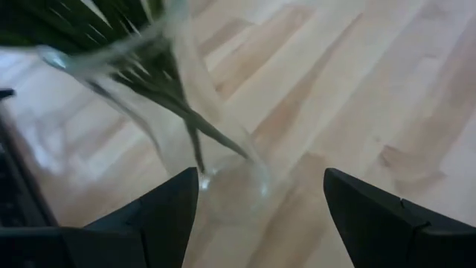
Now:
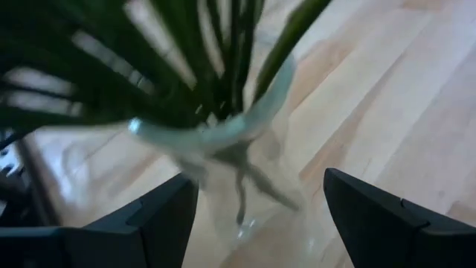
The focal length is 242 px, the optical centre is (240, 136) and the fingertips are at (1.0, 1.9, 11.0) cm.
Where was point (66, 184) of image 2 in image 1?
[40, 151]
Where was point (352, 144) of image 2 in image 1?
[307, 100]
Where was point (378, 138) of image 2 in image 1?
[329, 93]
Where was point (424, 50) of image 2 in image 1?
[377, 14]
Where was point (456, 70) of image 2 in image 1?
[397, 36]
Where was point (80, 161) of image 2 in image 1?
[53, 128]
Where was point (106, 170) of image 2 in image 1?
[80, 136]
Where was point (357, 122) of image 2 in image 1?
[313, 79]
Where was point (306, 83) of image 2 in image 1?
[270, 43]
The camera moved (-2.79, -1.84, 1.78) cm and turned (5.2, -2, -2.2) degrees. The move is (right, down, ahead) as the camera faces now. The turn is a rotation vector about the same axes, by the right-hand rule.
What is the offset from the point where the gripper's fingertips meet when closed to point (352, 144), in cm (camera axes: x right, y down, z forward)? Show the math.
Same point in image 1: (307, 100)
Lens distortion: small
Without the rotation = (307, 100) rotated by (-5.2, 2, 2.2) degrees = (316, 125)
Parallax in x = 316 - 352 = -36 px
Pixels from centre = 316 - 240 = 76 px
Depth = (focal length × move right - pixels from centre × move ahead) / parallax = (242 × (-2.79) - 76 × 1.78) / (-36) = (-675.18 - 135.28) / (-36) = -810.46 / (-36) = 22.5 cm
Right of the camera ≈ 10.6 cm
Down from the camera ≈ 0.8 cm
From the fingertips = (right, down, depth) - fingertips = (10.6, 0.8, 22.5) - (1.0, 1.9, 11.0) = (9.6, -1.1, 11.5) cm
Is that point where the fingertips would close? no
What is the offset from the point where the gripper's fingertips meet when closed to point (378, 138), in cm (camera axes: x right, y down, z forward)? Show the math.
Same point in image 1: (329, 93)
Lens distortion: small
Without the rotation = (329, 93) rotated by (-5.2, 2, 2.2) degrees = (339, 119)
Parallax in x = 339 - 378 = -39 px
Pixels from centre = 339 - 240 = 99 px
Depth = (focal length × move right - pixels from centre × move ahead) / parallax = (242 × (-2.79) - 99 × 1.78) / (-39) = (-675.18 - 176.22) / (-39) = -851.4 / (-39) = 21.8 cm
Right of the camera ≈ 12.6 cm
Down from the camera ≈ 0.2 cm
From the fingertips = (right, down, depth) - fingertips = (12.6, 0.2, 21.8) - (1.0, 1.9, 11.0) = (11.6, -1.7, 10.8) cm
Is that point where the fingertips would close? no
